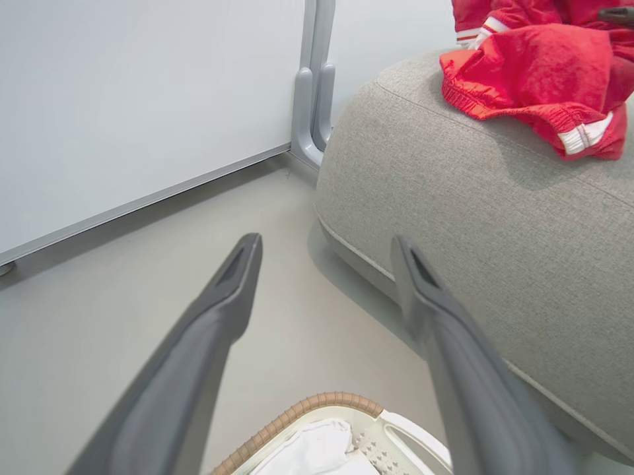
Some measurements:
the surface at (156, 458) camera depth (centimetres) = 5.0
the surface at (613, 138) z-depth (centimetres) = 25.3
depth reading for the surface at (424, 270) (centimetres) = 9.2
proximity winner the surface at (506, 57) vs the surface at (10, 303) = surface at (506, 57)
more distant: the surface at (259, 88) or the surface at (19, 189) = surface at (259, 88)
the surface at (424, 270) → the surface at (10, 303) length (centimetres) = 59.8
